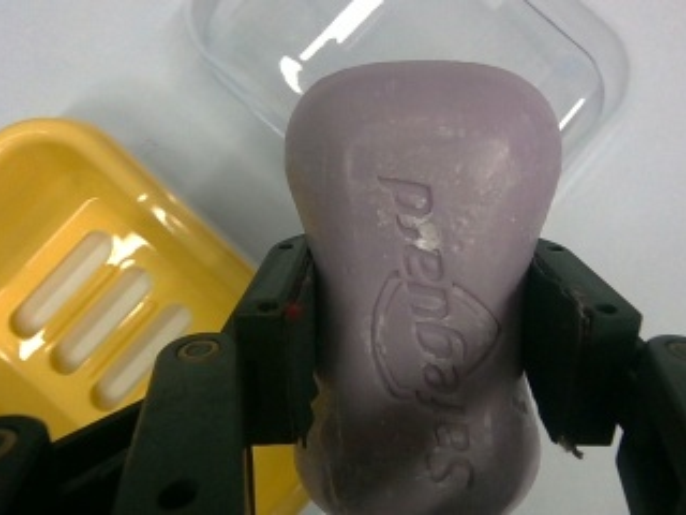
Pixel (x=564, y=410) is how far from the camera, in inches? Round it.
It's 3 in away.
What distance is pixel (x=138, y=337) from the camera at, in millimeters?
Approximately 154 mm.
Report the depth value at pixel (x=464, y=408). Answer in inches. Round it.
It's about 3 in away.
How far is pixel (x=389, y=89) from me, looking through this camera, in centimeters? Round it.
Depth: 8 cm.
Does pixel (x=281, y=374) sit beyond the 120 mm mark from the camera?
No
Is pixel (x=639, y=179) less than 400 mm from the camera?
Yes
